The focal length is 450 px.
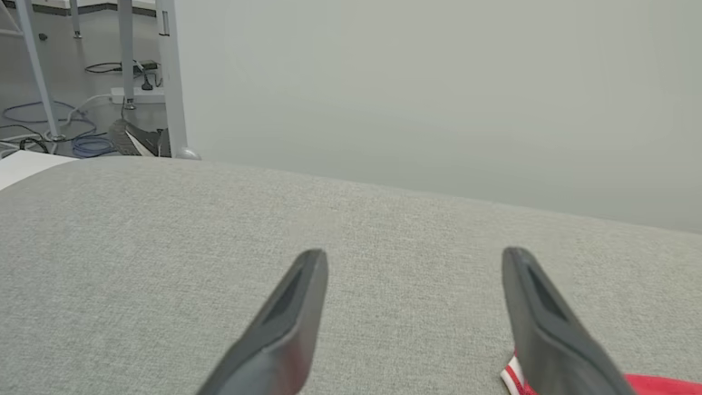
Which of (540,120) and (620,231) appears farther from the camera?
(540,120)

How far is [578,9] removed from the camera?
57.0 centimetres

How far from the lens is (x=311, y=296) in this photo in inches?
3.59

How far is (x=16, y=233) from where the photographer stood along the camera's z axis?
1.158ft

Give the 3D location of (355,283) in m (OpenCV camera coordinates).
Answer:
(0.003, 0.062, 0.318)

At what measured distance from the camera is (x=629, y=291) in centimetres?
33.7

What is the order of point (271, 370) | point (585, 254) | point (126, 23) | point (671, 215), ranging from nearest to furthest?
point (271, 370), point (585, 254), point (671, 215), point (126, 23)

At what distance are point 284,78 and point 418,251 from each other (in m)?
0.433

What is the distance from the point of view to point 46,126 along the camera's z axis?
4.707 ft

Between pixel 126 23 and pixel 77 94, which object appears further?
pixel 77 94

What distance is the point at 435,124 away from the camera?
683 mm

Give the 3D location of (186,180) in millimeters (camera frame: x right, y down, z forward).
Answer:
(-159, -16, 452)

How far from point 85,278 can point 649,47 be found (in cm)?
68.6

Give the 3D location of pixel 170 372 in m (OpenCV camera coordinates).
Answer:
(-0.099, 0.096, 0.244)

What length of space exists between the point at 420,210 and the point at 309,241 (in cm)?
12.7

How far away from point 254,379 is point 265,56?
2.198ft

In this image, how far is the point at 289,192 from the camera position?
17.45 inches

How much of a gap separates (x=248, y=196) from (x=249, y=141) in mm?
352

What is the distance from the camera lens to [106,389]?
23.3 cm

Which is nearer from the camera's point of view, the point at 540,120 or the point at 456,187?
the point at 540,120

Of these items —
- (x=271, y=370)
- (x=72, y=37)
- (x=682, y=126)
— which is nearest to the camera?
(x=271, y=370)

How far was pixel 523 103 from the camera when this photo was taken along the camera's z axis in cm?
63.9

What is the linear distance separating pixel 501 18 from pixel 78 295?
570mm
